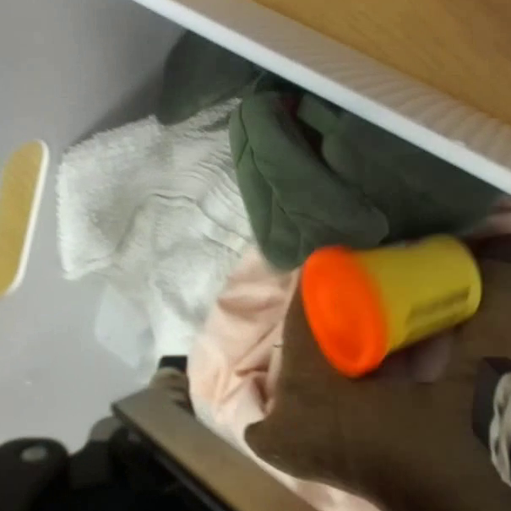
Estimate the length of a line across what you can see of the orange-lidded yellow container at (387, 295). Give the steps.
Actual size ≈ 6.7 cm
Edge pixels: (311, 327), (467, 248)
Size in the image = √((467 − 311)² + (327 − 248)²) = 175 px
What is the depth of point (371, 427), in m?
0.218
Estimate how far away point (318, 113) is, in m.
0.246
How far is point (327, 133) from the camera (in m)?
0.245
